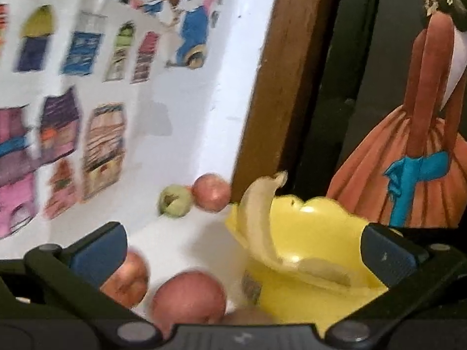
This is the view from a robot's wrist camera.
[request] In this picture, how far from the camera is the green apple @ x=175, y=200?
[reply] 55.1 centimetres
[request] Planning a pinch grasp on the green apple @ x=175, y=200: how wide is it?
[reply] 5.5 centimetres
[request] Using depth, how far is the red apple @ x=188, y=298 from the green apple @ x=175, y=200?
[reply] 26.9 centimetres
